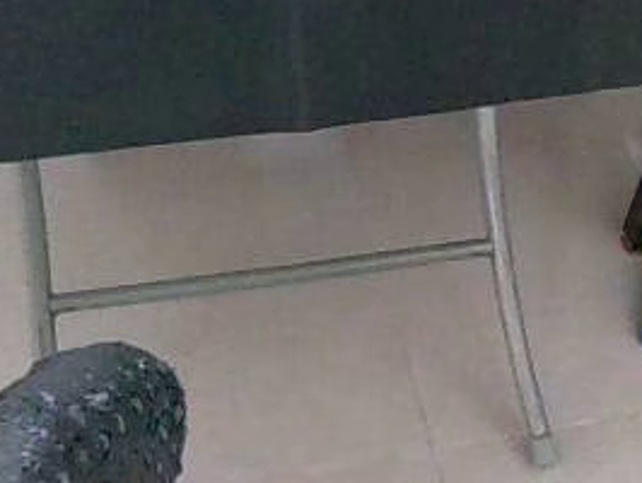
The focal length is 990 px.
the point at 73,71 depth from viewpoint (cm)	31
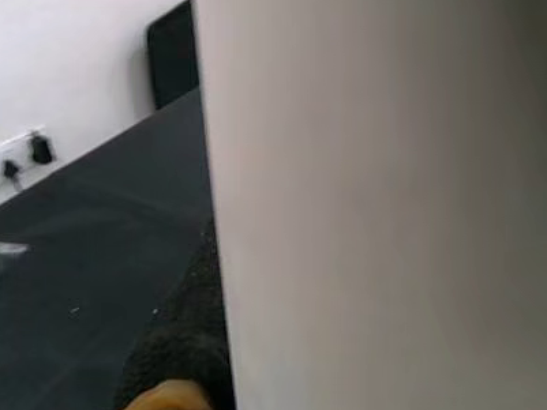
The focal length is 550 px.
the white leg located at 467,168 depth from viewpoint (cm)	5
